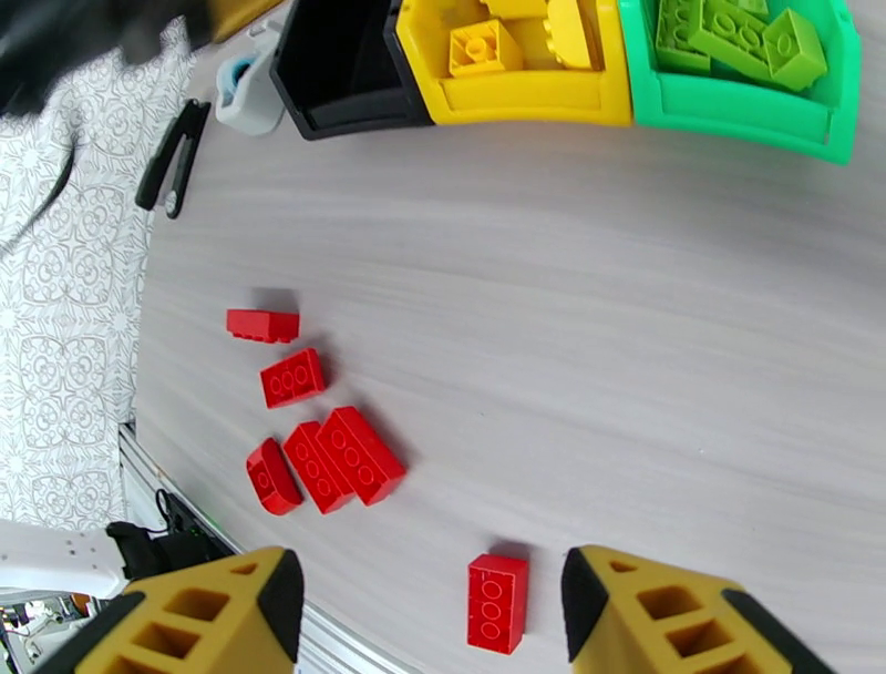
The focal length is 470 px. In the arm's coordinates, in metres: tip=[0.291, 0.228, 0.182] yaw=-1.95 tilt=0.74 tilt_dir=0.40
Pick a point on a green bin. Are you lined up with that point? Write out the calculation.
Green bin: pixel (761, 118)
Spot straight below the gripper: (619, 438)
Error right in the picture ≈ 0.090 m
Error up in the picture ≈ 0.150 m
Picture right, in the arm's axes = (cos(yaw), sin(yaw)) = (cos(-1.95), sin(-1.95)) = (-0.370, -0.929)
Picture up, in the arm's axes = (-sin(yaw), cos(yaw)) = (0.929, -0.370)
Move = error right · picture right + error up · picture up = 0.090 · (-0.370, -0.929) + 0.150 · (0.929, -0.370) = (0.106, -0.139) m
New position = tip + move = (0.291, 0.228) + (0.106, -0.139) = (0.397, 0.089) m
Distance to move = √(0.106² + (-0.139)²) = 0.175 m
Lined up (within 0.02 m)? 0.175 ≥ 0.02, so no
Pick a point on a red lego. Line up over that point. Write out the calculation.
Red lego: pixel (496, 579)
Spot straight below the gripper: (619, 438)
Error right in the picture ≈ -0.062 m
Error up in the picture ≈ -0.087 m
Picture right, in the arm's axes = (cos(yaw), sin(yaw)) = (cos(-1.95), sin(-1.95)) = (-0.370, -0.929)
Picture up, in the arm's axes = (-sin(yaw), cos(yaw)) = (0.929, -0.370)
Move = error right · picture right + error up · picture up = -0.062 · (-0.370, -0.929) + (-0.087) · (0.929, -0.370) = (-0.058, 0.090) m
New position = tip + move = (0.291, 0.228) + (-0.058, 0.090) = (0.233, 0.318) m
Distance to move = √((-0.058)² + 0.090²) = 0.107 m
Lined up before the move (within 0.02 m)? 0.107 ≥ 0.02, so no
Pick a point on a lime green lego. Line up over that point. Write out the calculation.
Lime green lego: pixel (675, 54)
Spot straight below the gripper: (619, 438)
Error right in the picture ≈ 0.054 m
Error up in the picture ≈ 0.198 m
Picture right, in the arm's axes = (cos(yaw), sin(yaw)) = (cos(-1.95), sin(-1.95)) = (-0.370, -0.929)
Picture up, in the arm's axes = (-sin(yaw), cos(yaw)) = (0.929, -0.370)
Move = error right · picture right + error up · picture up = 0.054 · (-0.370, -0.929) + 0.198 · (0.929, -0.370) = (0.164, -0.123) m
New position = tip + move = (0.291, 0.228) + (0.164, -0.123) = (0.455, 0.105) m
Distance to move = √(0.164² + (-0.123)²) = 0.205 m
Lined up before the move (within 0.02 m)? 0.205 ≥ 0.02, so no
